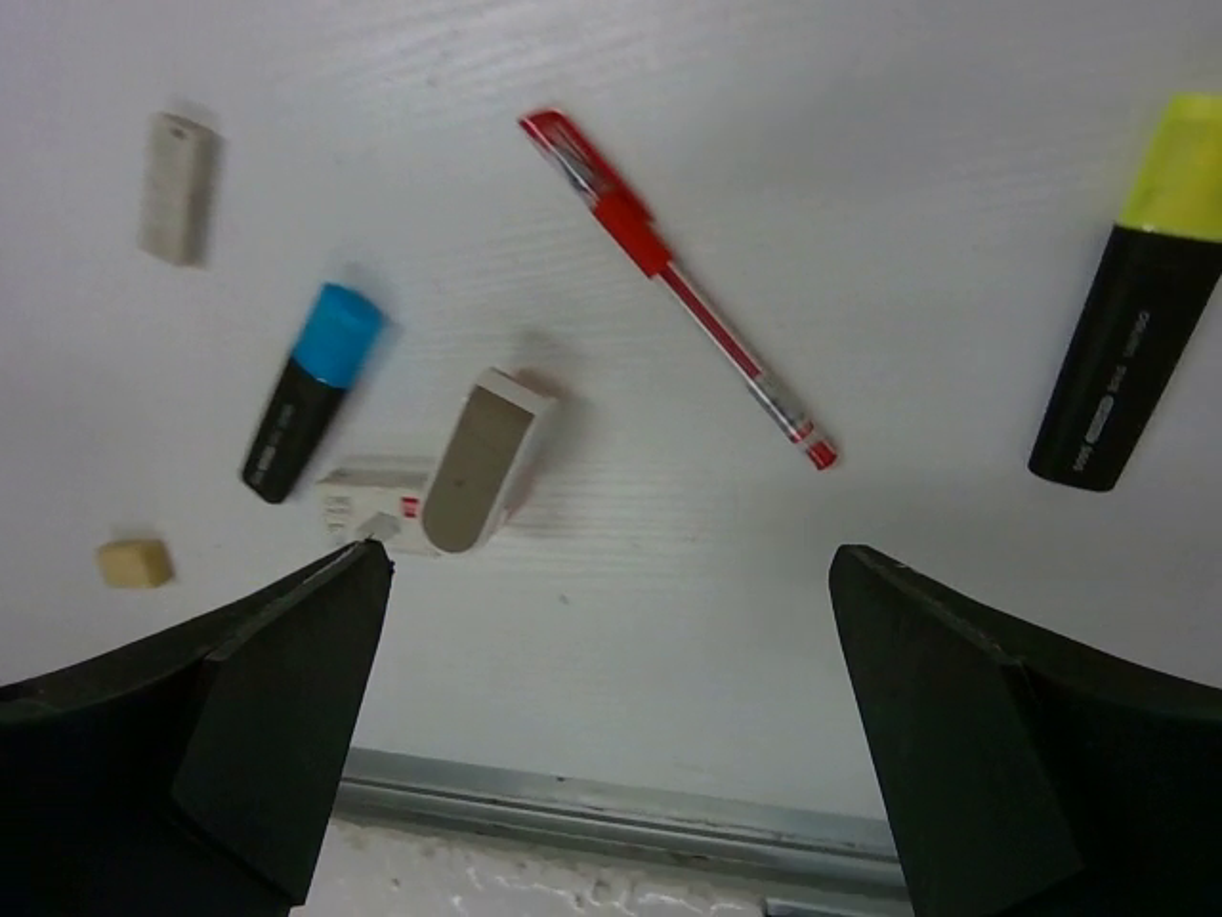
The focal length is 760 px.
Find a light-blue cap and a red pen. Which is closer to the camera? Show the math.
Light-blue cap: at (340, 329), depth ≈ 27.5 cm
Red pen: at (617, 209), depth ≈ 23.6 cm
Compare the depths: 23.6 < 27.5
Answer: red pen
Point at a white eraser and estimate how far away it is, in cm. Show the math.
Location: (180, 163)
Endpoints: (166, 261), (186, 119)
Span in the image = sqrt((186 - 166)^2 + (261 - 119)^2) = 143 px
Real span ≈ 5.5 cm
Depth = focal length * real span / span in the image = 760 * 5.5 / 143 = 29.2 cm
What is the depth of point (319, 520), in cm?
33.0
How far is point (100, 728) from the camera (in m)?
0.07
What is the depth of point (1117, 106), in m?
0.19
